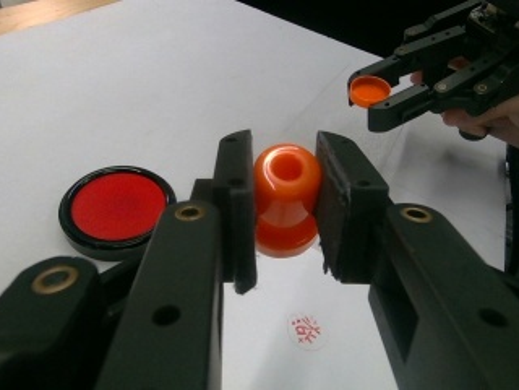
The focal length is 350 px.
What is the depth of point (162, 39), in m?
0.404
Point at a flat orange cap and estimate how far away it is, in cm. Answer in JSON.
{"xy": [368, 90], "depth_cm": 24.0}
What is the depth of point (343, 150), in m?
0.097
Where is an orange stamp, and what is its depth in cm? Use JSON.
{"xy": [287, 199], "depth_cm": 9.5}
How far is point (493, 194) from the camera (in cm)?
31.5
